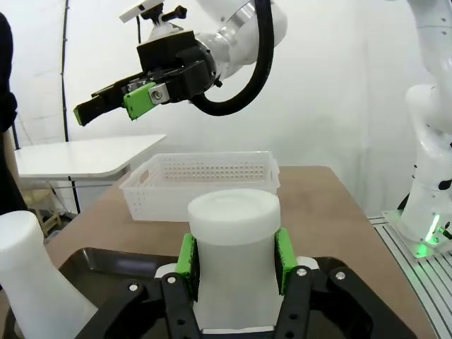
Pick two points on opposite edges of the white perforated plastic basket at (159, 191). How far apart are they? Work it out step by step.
Real size ~ 28.3 cm
Opposite edges: (120, 188), (279, 184)
Size in pixels = sqrt((279 - 120)**2 + (188 - 184)**2) = 159 px
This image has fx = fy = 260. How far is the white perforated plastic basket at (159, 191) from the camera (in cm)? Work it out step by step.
Distance = focal length * real size / size in pixels = 260 * 28.3 / 159 = 46.3 cm
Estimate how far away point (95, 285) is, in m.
0.296
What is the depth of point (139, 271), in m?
0.319
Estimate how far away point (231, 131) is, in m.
1.355
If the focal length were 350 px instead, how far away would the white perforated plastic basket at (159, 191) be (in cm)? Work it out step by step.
Distance = focal length * real size / size in pixels = 350 * 28.3 / 159 = 62.3 cm
